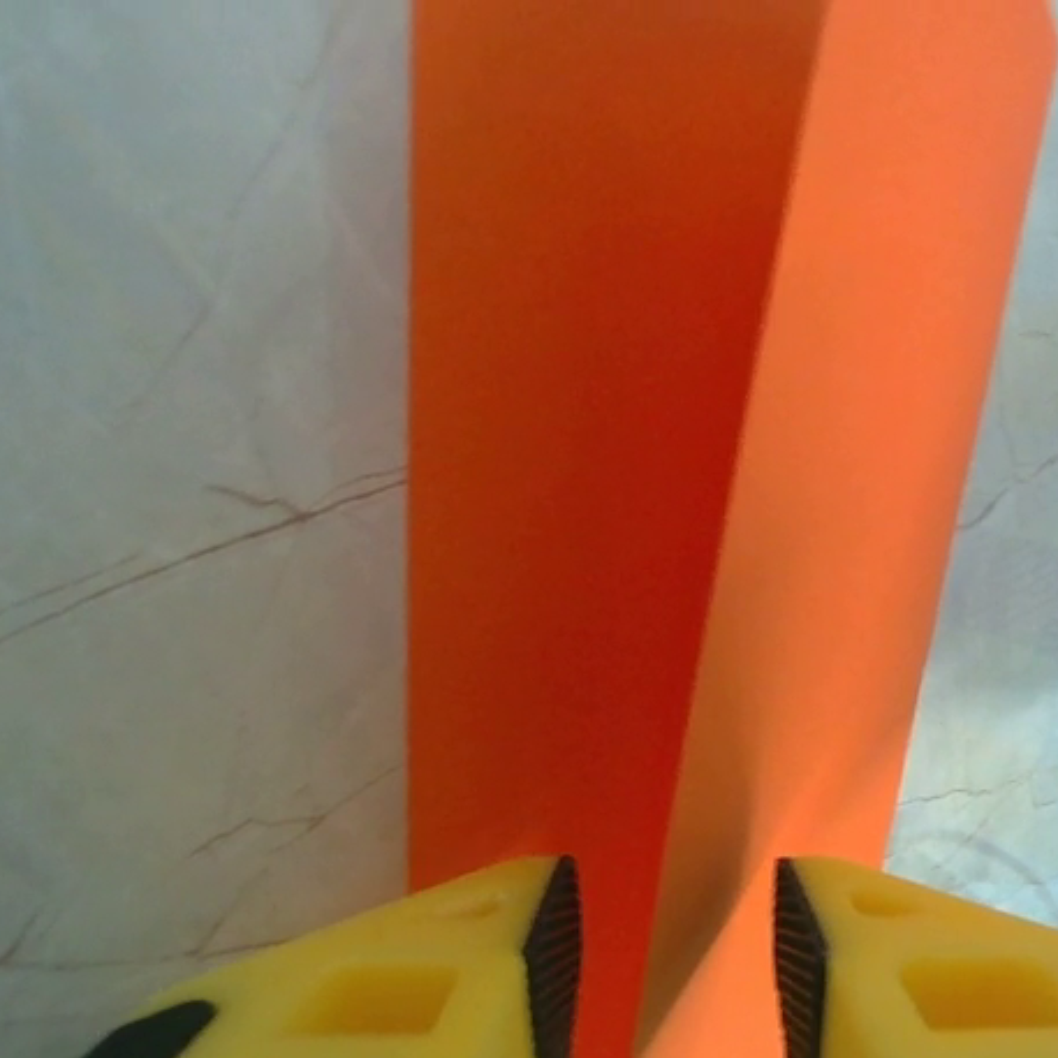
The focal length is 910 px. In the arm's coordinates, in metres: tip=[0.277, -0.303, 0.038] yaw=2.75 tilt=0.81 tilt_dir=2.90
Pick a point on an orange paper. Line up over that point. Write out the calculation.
Orange paper: pixel (596, 186)
Where the gripper would land: (675, 902)
Error right in the picture ≈ -0.007 m
Error up in the picture ≈ 0.067 m
Picture right, in the arm's axes = (cos(yaw), sin(yaw)) = (cos(2.75), sin(2.75)) = (-0.924, 0.382)
Picture up, in the arm's axes = (-sin(yaw), cos(yaw)) = (-0.382, -0.924)
Move = error right × picture right + error up × picture up = -0.007 × (-0.924, 0.382) + 0.067 × (-0.382, -0.924) = (-0.019, -0.065) m
Target = tip + move = (0.277, -0.303) + (-0.019, -0.065) = (0.258, -0.368) m
Length of the move = √((-0.019)² + (-0.065)²) = 0.068 m
Lined up already (within 0.02 m)? 0.068 ≥ 0.02, so no
